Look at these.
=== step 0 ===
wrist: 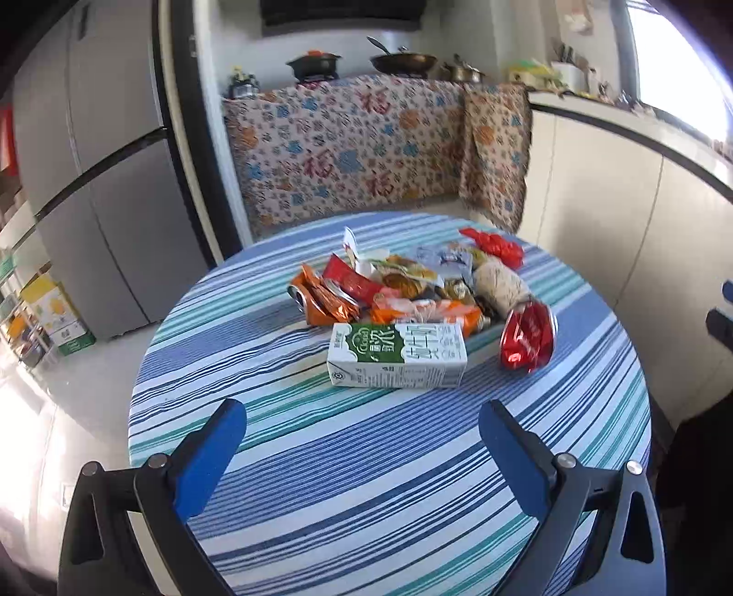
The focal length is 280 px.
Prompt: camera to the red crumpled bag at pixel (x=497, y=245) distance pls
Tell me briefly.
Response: That's 0.373 metres.

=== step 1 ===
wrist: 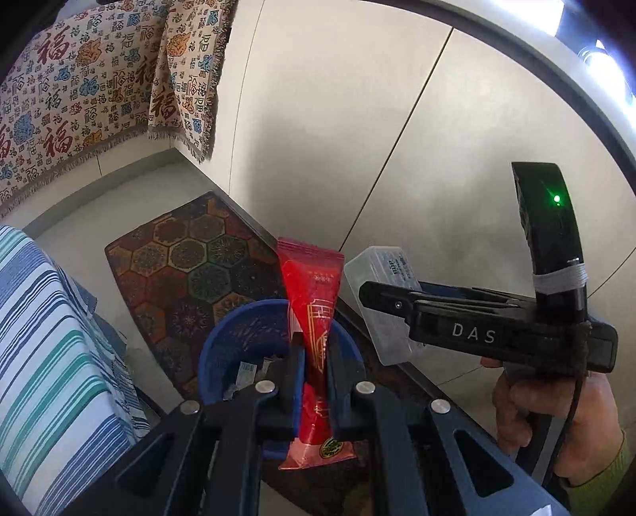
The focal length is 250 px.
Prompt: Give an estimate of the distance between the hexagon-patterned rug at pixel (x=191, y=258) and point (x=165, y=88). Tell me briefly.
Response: I'd say 0.615 metres.

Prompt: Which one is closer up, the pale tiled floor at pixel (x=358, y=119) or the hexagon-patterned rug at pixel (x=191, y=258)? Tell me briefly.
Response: The closer one is the pale tiled floor.

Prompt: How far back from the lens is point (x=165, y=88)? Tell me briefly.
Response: 0.529 metres, roughly.

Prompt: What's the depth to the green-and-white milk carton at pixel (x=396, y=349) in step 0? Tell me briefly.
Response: About 0.228 metres.

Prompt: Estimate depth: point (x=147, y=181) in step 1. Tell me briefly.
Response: The depth is 0.798 metres.

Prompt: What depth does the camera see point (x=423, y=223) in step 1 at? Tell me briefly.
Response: About 0.372 metres.

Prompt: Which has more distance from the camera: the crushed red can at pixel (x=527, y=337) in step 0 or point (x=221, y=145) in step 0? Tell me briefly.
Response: The more distant is point (x=221, y=145) in step 0.

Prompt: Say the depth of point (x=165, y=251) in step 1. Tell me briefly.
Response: Estimated at 0.641 metres.

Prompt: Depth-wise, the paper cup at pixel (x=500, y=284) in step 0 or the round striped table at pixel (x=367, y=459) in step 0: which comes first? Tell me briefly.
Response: Closer: the round striped table

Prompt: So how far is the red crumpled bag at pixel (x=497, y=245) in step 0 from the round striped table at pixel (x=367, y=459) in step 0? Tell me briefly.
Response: Around 0.337 metres.

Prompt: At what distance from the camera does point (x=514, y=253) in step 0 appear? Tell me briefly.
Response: Roughly 0.362 metres from the viewpoint.

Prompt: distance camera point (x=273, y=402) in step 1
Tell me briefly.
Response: Close to 0.074 metres.

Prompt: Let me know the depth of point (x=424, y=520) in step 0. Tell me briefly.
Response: Its depth is about 0.164 metres.

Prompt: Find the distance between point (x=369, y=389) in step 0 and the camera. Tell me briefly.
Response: Looks like 0.259 metres.

